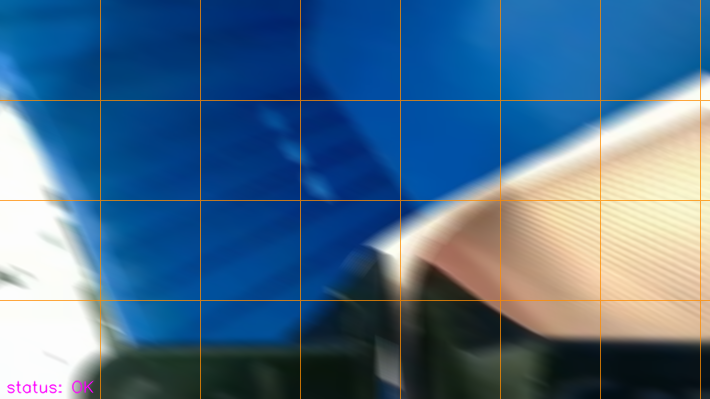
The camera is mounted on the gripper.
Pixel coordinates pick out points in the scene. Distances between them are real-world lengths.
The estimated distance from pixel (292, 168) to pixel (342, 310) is 21 cm.
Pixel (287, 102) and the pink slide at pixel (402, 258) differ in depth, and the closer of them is the pink slide at pixel (402, 258).
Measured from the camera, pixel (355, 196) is 28 cm away.
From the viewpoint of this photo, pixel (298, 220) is 26 cm away.
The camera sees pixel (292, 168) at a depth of 27 cm.
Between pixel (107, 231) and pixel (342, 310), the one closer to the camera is pixel (342, 310).
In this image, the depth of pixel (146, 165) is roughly 25 cm.
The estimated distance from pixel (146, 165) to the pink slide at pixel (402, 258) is 22 cm.
